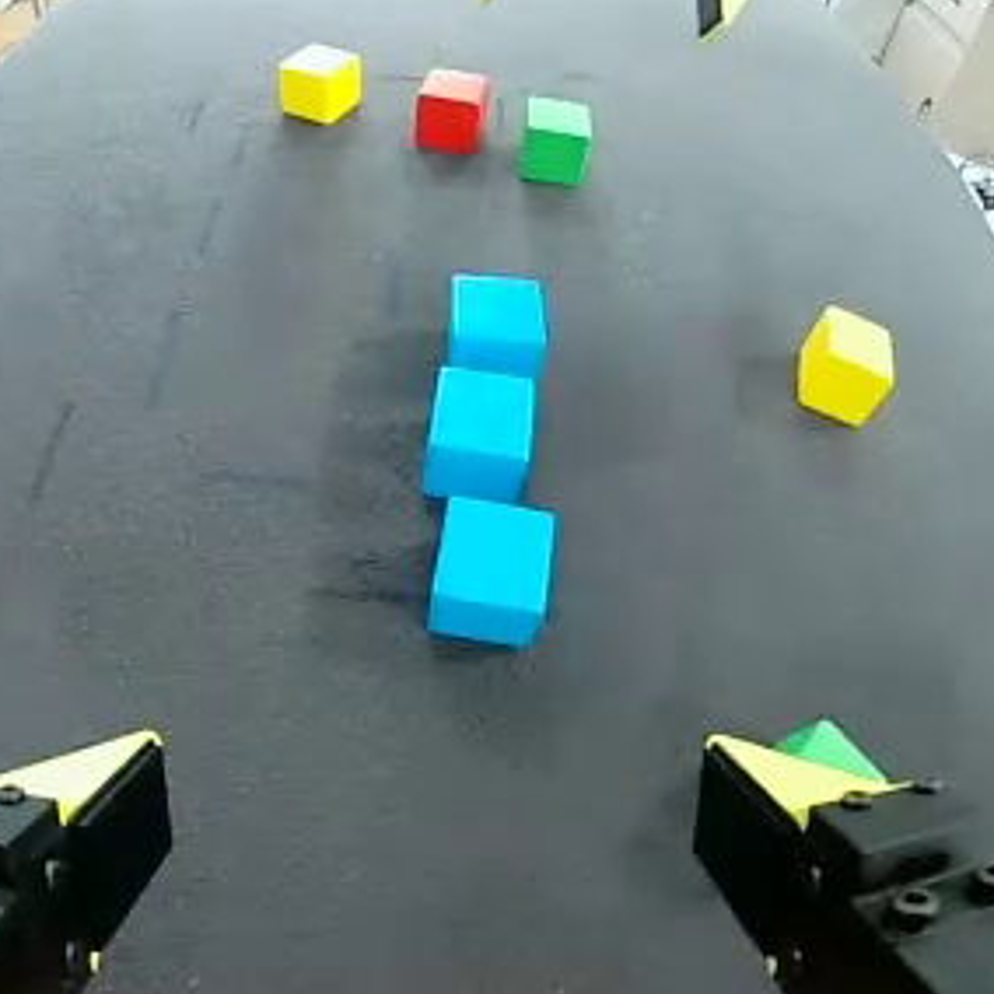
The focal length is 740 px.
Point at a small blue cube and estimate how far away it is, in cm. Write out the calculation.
Pixel: (491, 568)
Edges: (481, 642), (505, 504)
Size in the image = √((505 - 481)² + (642 - 504)²) = 140 px
Physical size ≈ 3.9 cm
Distance = focal length · physical size / size in the image = 740 · 3.9 / 140 = 20.6 cm
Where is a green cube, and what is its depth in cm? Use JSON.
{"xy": [554, 148], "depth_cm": 31.3}
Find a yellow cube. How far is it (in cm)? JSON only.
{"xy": [852, 355], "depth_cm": 24.4}
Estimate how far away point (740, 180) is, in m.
0.350
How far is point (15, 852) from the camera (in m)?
0.062
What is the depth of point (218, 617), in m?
0.211
